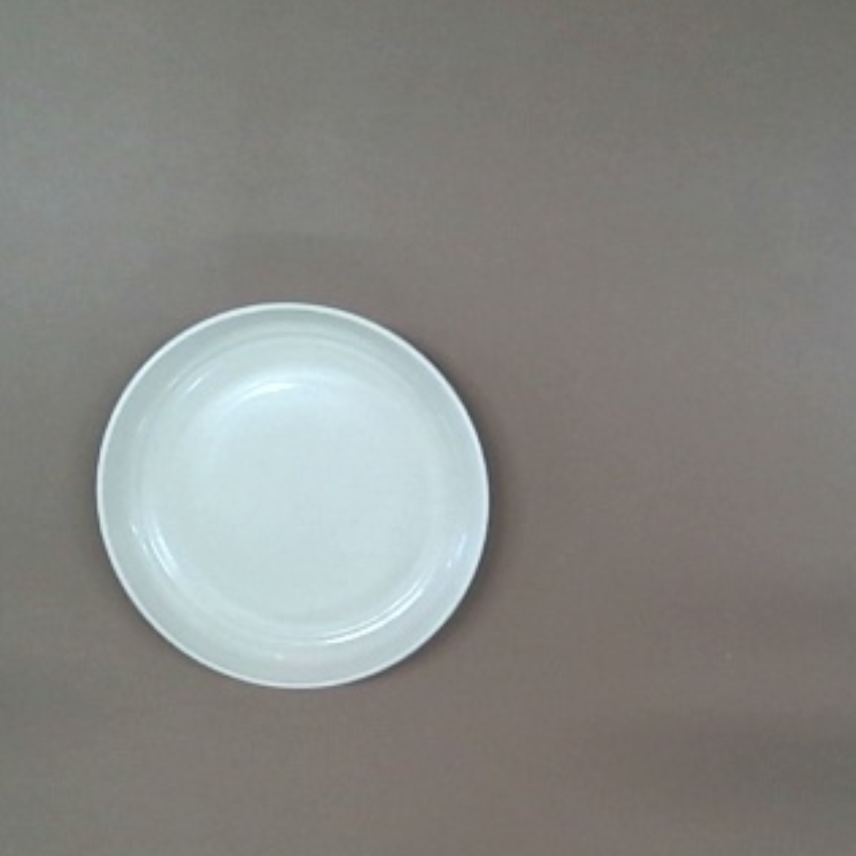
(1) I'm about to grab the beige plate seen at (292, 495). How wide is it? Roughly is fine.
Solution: 8 inches
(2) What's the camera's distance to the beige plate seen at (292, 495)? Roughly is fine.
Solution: 22 inches
